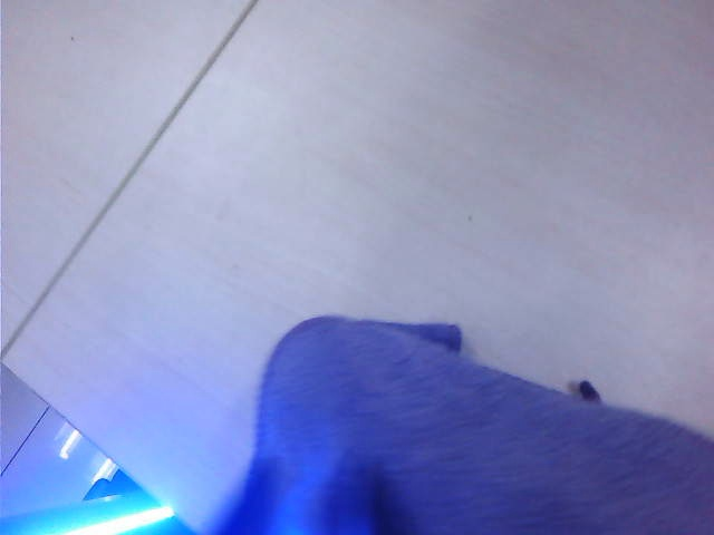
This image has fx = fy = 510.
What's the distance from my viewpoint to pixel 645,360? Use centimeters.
Looks like 21.2 centimeters.
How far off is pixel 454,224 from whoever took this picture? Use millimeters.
Roughly 235 millimeters.
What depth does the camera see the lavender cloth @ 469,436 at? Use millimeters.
It's 188 millimeters away.
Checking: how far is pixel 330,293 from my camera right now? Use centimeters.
It's 23.8 centimeters away.
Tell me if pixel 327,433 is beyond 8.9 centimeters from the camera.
yes
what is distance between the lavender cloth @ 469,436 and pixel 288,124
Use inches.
Somewhere around 6.7 inches.
